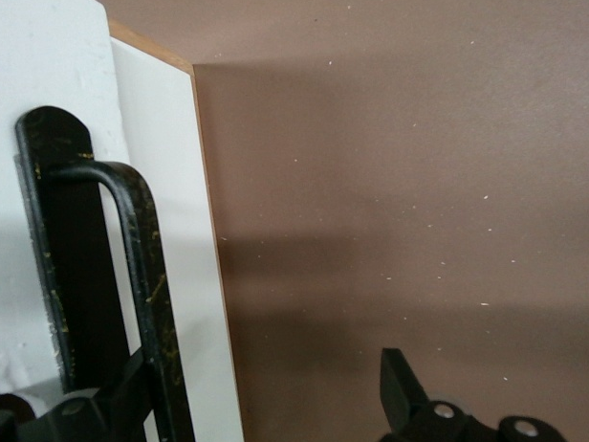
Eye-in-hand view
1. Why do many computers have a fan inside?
A fan moves warm air away so the parts don't overheat.
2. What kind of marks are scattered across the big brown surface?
small white specks
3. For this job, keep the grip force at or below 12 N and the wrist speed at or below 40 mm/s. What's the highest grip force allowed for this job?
12 N
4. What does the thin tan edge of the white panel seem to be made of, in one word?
Wood
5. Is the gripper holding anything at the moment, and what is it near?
Its jaws are apart and don't seem to be holding anything, though the left one is right by the black handle.
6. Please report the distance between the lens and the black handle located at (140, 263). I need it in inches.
5 inches
